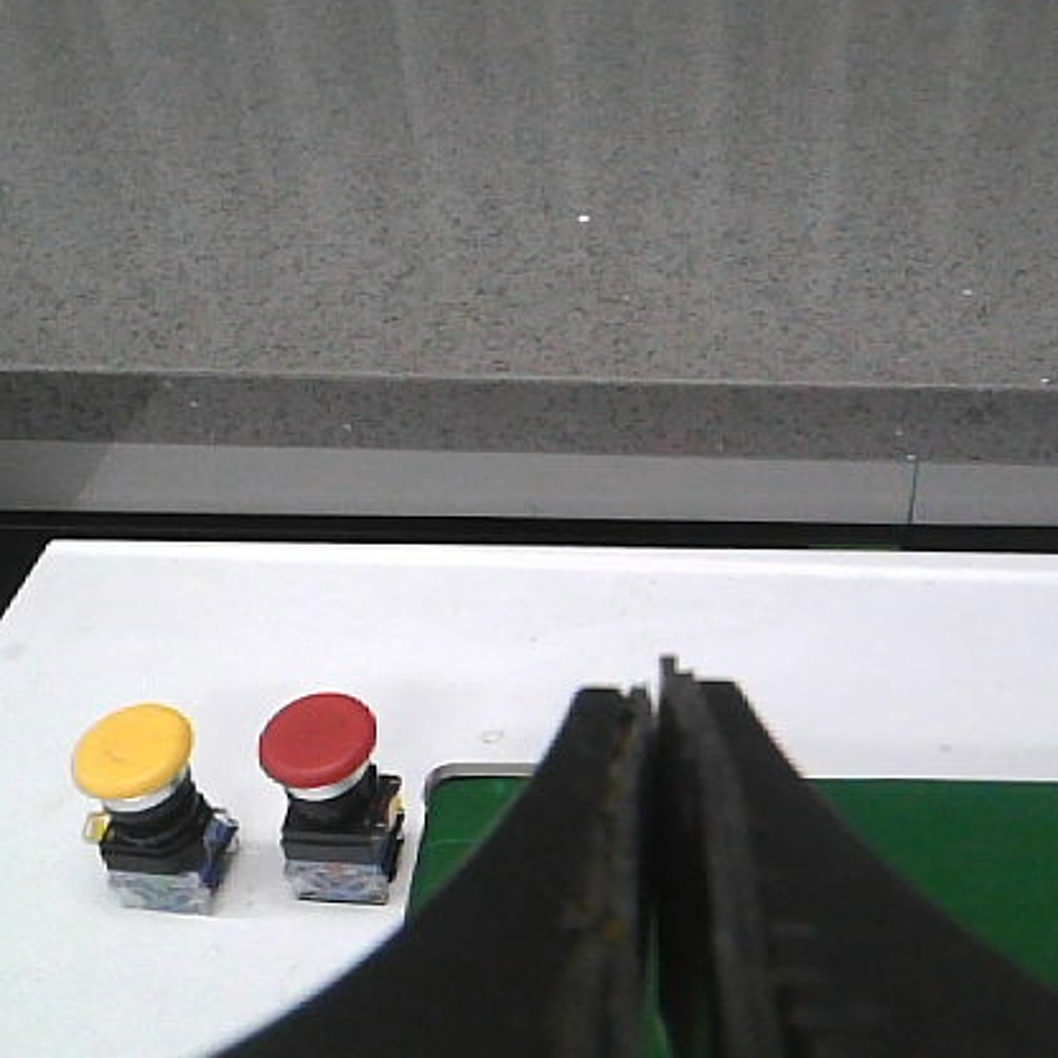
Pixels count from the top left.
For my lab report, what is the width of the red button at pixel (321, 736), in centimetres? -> about 3.8 centimetres
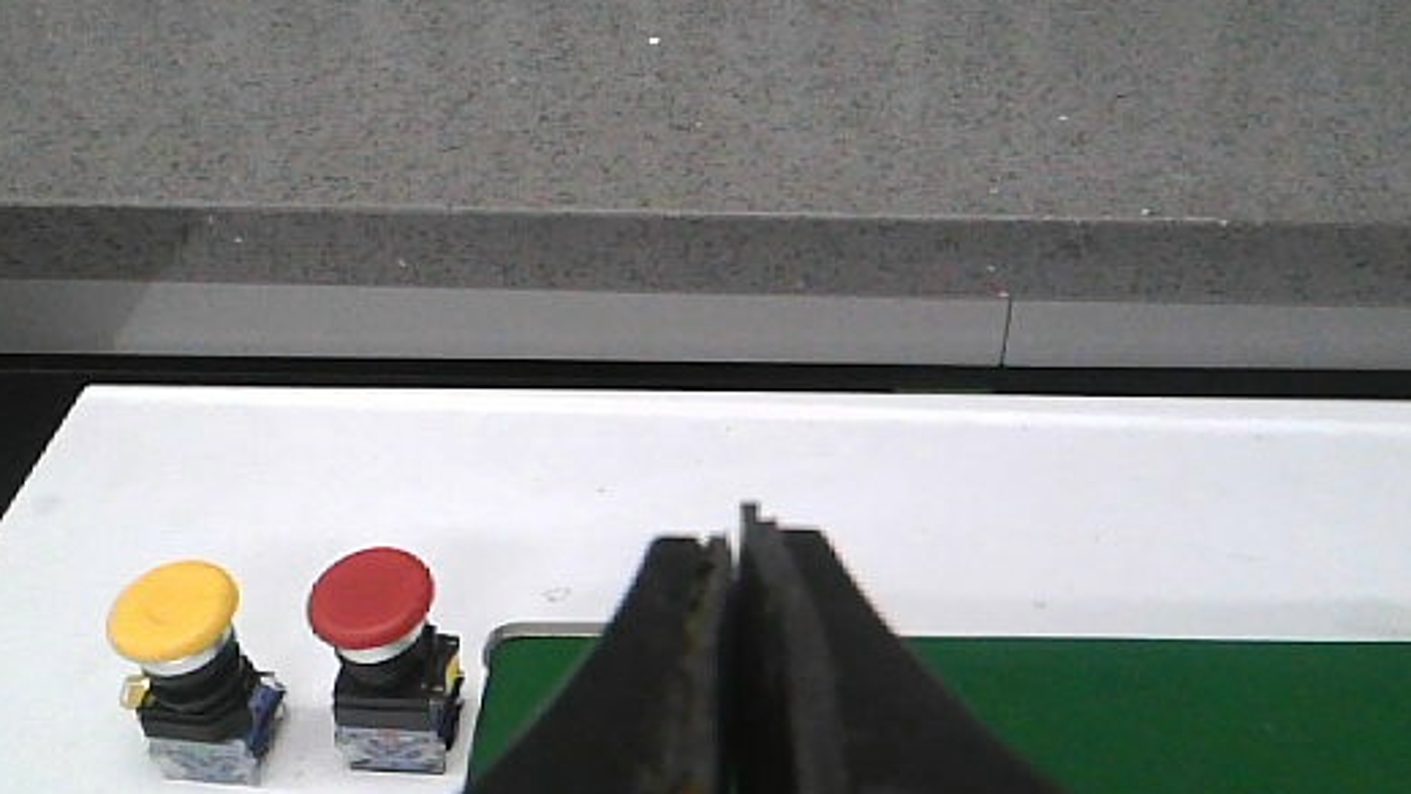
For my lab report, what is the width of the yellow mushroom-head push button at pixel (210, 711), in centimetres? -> about 3.9 centimetres
